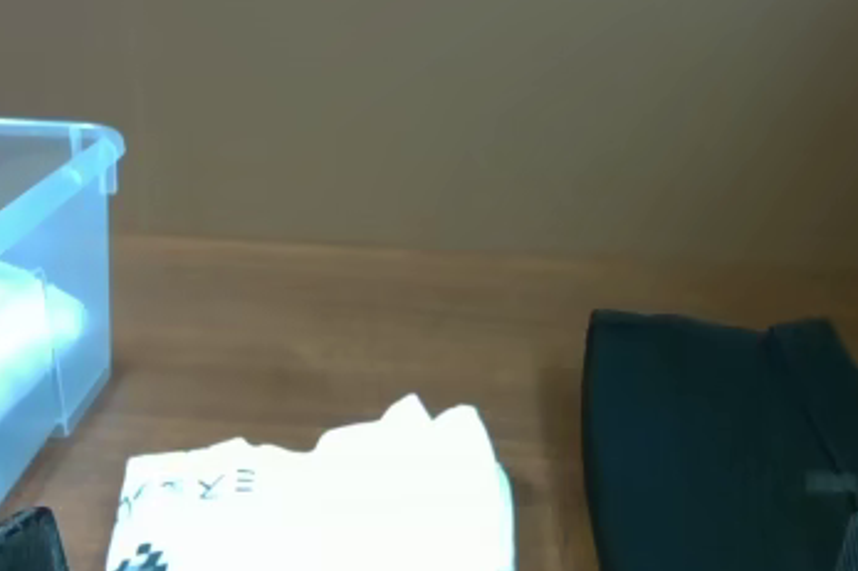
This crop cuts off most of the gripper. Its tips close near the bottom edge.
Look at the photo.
**Should the TCP slide left or right to align with the folded black cloth at (752, 483)?**
Right

**Which direction, left or right, aligns the end effector with the folded white printed shirt at (330, 554)?**
Left

**Is the container at (60, 285) left or right of the robot hand?**
Left

**Tell me the up/down offset of the folded white printed shirt at (330, 554) relative to the end effector's line of sight in the wrist image. Measure in millimetres.**
Down: 155mm

